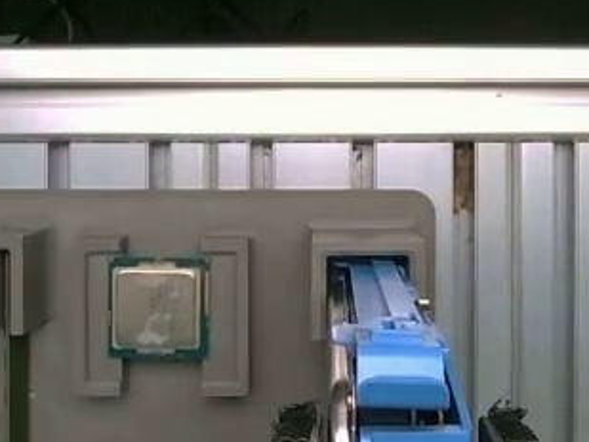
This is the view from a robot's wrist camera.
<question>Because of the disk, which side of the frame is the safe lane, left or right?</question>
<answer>left</answer>
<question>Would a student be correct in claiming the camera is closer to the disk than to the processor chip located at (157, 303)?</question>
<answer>yes</answer>
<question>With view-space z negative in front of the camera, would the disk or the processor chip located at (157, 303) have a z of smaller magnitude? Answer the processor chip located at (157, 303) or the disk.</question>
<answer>the disk</answer>
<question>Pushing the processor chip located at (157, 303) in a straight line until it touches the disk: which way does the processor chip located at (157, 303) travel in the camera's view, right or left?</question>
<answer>right</answer>
